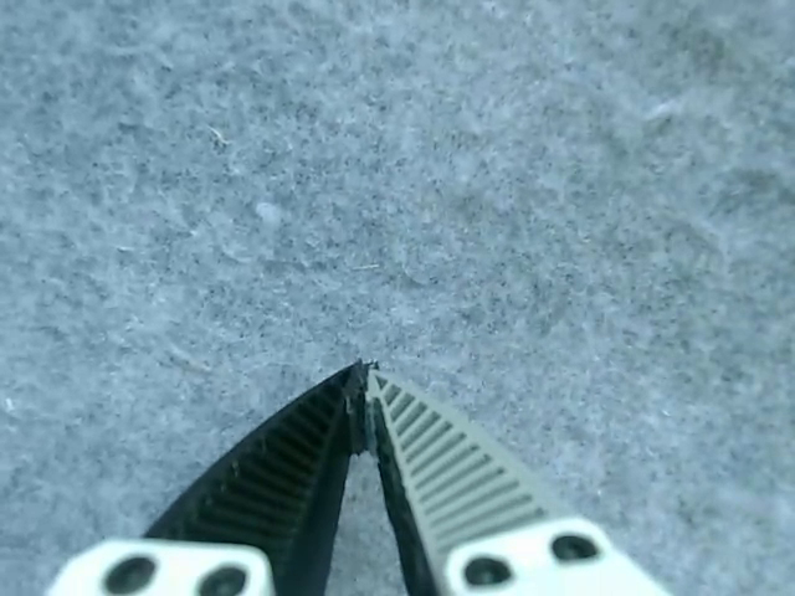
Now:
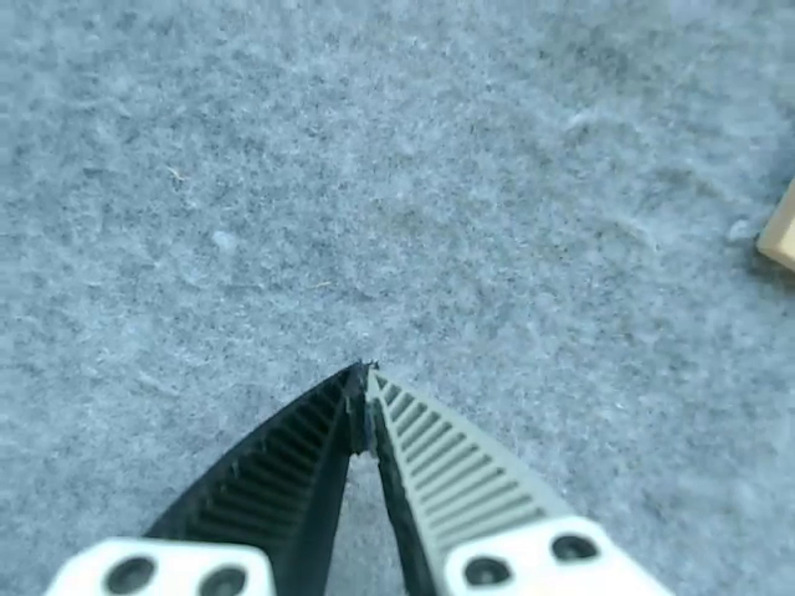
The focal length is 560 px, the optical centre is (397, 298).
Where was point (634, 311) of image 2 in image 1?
[694, 317]
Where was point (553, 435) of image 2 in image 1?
[595, 436]
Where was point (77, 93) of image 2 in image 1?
[114, 38]
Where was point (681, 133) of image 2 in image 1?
[770, 132]
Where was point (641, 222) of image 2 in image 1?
[715, 226]
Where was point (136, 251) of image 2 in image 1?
[171, 216]
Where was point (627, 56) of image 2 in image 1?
[724, 43]
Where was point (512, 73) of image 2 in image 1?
[596, 52]
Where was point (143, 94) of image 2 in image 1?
[187, 44]
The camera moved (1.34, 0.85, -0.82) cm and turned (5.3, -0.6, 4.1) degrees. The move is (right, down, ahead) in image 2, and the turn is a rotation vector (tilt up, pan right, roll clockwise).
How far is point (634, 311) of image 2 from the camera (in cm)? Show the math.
In image 1: (694, 317)
Lens distortion: small
Corrected for the turn = (694, 317) rotated by (-5.3, 0.6, -4.1) degrees = (706, 348)
Disparity in x = 706 - 634 = 72 px
Pixels from centre = 706 - 397 = 309 px
Depth = (focal length × move right - pixels from centre × move ahead) / disparity = (560 × 1.34 - 309 × (-0.82)) / 72 = (750.4 - (-253.38)) / 72 = 1003.78 / 72 = 13.9 cm
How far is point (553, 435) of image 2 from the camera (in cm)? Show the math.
In image 1: (595, 436)
Lens distortion: small
Corrected for the turn = (595, 436) rotated by (-5.3, 0.6, -4.1) degrees = (619, 478)
Disparity in x = 619 - 553 = 66 px
Pixels from centre = 619 - 397 = 222 px
Depth = (focal length × move right - pixels from centre × move ahead) / disparity = (560 × 1.34 - 222 × (-0.82)) / 66 = (750.4 - (-182.04)) / 66 = 932.44 / 66 = 14.1 cm
